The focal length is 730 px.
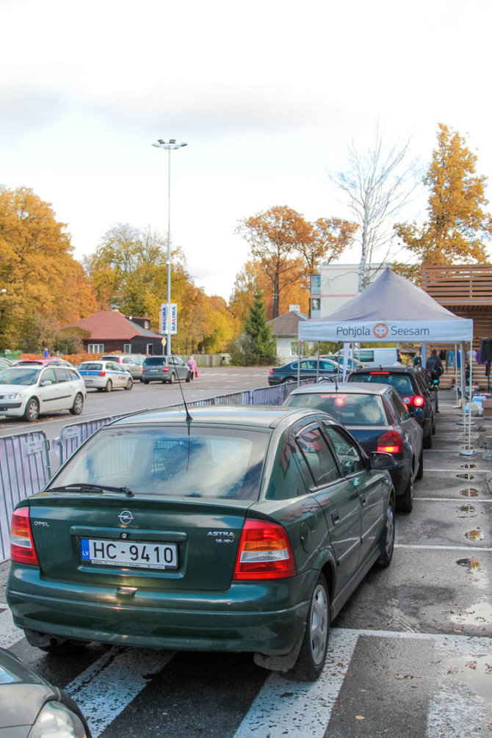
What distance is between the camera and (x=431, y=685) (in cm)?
392

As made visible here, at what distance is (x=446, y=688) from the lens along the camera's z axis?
12.7 feet

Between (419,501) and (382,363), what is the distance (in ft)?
76.6

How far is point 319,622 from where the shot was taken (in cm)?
401

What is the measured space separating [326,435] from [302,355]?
47184 mm

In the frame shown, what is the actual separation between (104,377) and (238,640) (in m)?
33.4

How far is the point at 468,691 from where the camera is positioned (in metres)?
3.85

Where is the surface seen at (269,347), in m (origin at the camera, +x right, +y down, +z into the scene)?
(2.54, -2.27, 77.31)

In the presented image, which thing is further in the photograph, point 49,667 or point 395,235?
point 395,235

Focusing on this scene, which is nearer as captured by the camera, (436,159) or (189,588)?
(189,588)

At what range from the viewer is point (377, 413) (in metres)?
8.30

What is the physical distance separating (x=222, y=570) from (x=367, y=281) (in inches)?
1008

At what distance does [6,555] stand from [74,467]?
2.76 metres

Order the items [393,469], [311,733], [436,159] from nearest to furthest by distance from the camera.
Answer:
[311,733]
[393,469]
[436,159]

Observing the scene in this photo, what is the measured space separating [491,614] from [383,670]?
1.33m

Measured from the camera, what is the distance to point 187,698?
3.77 meters

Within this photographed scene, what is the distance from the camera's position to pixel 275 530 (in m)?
3.59

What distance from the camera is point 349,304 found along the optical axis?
15.3m

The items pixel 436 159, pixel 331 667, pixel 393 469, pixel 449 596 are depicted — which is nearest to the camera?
pixel 331 667

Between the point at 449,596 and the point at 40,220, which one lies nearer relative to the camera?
the point at 449,596

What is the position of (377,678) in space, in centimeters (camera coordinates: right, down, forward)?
(73, 171, 401)

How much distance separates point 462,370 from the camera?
13.5 meters

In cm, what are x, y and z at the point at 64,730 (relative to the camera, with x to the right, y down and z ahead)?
(-58, 115, 230)
